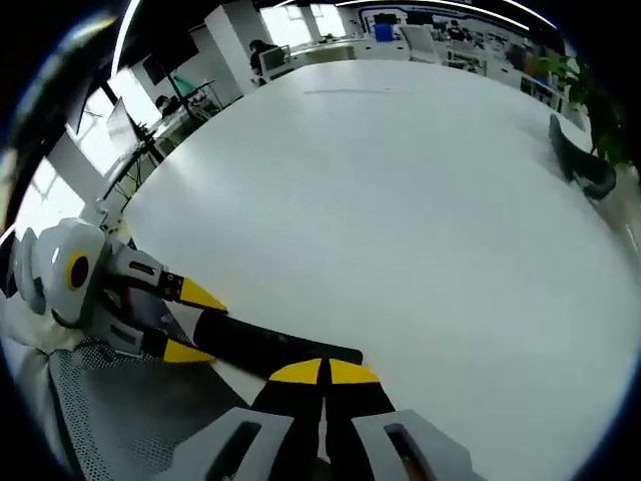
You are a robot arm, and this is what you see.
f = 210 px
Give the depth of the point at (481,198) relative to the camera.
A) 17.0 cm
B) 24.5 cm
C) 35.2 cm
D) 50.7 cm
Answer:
A) 17.0 cm
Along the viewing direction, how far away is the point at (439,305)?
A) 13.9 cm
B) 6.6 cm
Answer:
A) 13.9 cm
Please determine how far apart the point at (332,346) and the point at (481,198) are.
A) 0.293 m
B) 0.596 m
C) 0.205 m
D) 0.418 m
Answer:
C) 0.205 m
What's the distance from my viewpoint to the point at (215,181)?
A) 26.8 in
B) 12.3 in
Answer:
B) 12.3 in
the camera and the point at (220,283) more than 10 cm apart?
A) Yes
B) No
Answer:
A) Yes
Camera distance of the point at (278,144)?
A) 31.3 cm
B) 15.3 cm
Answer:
A) 31.3 cm
